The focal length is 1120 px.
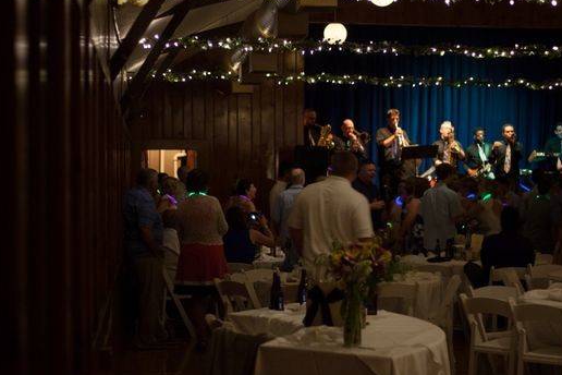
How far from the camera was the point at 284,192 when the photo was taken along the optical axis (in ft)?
35.3

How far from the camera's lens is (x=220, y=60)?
19.7 metres

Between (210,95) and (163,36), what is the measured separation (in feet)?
31.6

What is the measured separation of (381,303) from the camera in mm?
8694

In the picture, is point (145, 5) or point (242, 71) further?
point (242, 71)

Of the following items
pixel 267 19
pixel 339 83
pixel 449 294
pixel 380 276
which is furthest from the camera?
pixel 339 83

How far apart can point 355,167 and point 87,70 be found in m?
2.05

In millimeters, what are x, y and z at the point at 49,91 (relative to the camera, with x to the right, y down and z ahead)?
(-687, -286, 3346)

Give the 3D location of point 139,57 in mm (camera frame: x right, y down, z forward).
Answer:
(-2010, -1856, 16040)

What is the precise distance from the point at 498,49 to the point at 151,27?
6329mm

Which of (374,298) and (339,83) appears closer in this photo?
(374,298)

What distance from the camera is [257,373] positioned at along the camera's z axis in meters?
5.34

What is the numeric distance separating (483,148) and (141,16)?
1340cm

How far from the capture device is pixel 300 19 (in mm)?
13268

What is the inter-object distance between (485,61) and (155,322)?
46.1 ft

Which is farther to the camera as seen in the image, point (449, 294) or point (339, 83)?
point (339, 83)

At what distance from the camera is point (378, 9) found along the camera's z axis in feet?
71.4

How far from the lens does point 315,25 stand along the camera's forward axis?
74.0 feet

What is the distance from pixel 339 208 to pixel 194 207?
3221 mm

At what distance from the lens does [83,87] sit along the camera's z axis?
4.53 metres

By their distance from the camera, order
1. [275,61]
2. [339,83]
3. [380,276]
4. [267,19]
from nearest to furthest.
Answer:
1. [380,276]
2. [267,19]
3. [275,61]
4. [339,83]

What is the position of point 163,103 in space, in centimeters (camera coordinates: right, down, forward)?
(-224, -162, 2157)

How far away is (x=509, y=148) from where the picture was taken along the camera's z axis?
2123 centimetres
